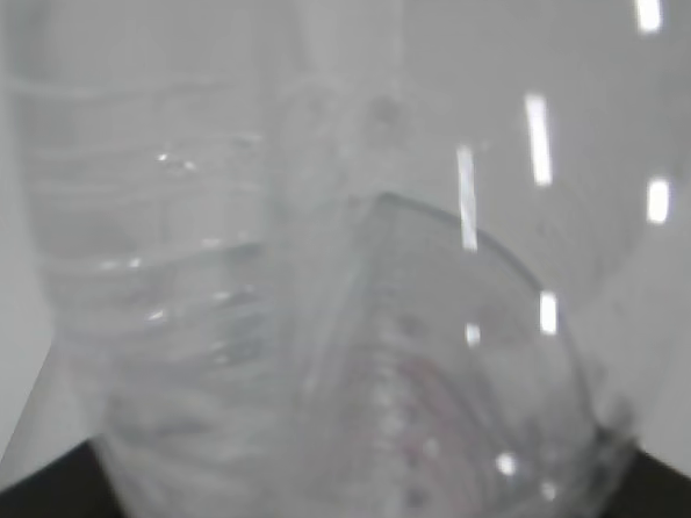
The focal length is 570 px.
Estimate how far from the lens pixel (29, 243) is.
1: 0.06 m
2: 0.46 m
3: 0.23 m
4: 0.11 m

2

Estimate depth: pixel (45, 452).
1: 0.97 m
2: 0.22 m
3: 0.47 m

3

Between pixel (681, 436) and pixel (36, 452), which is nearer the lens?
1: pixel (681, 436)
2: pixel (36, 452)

1

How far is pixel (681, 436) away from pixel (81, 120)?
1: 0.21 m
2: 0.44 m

2

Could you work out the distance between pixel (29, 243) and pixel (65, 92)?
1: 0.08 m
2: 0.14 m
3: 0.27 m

2

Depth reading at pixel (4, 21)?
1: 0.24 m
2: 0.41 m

2

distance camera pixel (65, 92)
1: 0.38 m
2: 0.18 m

1

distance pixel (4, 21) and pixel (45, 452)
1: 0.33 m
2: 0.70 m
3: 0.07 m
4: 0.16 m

1

